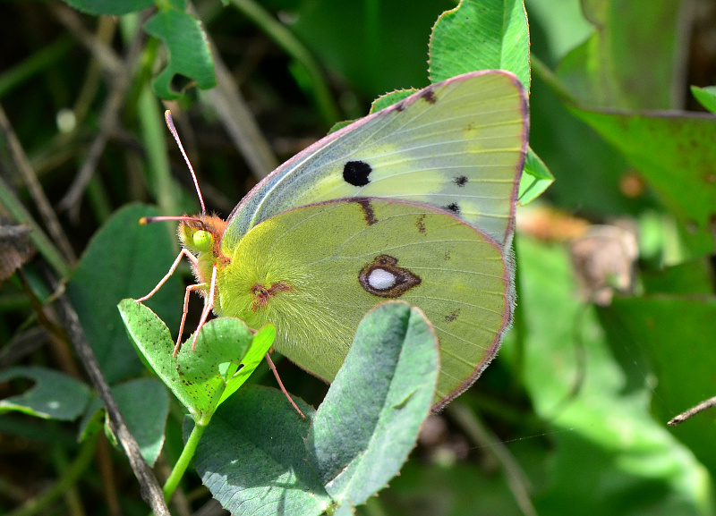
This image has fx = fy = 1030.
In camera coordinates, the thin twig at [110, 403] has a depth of 9 centimetres.
